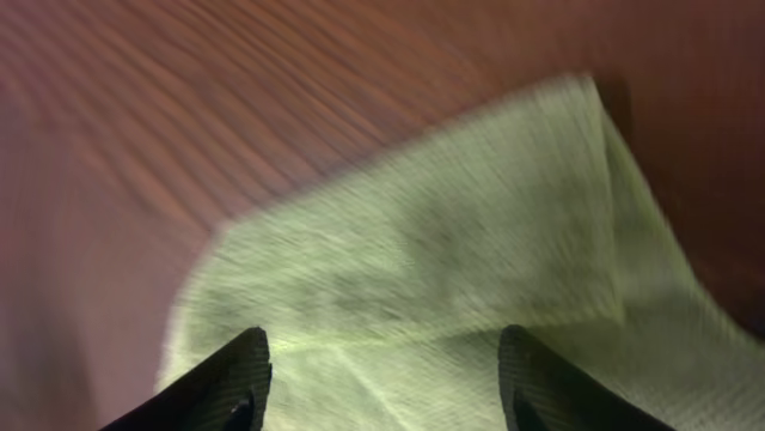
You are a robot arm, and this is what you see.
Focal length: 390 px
How far left/right must the TCP travel to sit in line with the cloth at pixel (x=495, y=229)? Answer in a sentence. Answer: Relative to the jaws, the side-to-side position of the cloth at pixel (x=495, y=229) is 3.9 cm to the right.
Going 9 cm along the direction the fingers point: short of the cloth at pixel (x=495, y=229) still? Answer yes or no. Answer: No
Looking through the wrist camera, do I go up or down to face the cloth at pixel (x=495, y=229) head-on? Answer in a sentence. Answer: In the wrist camera image, pointing straight at the cloth at pixel (x=495, y=229) requires the gripper to move up.
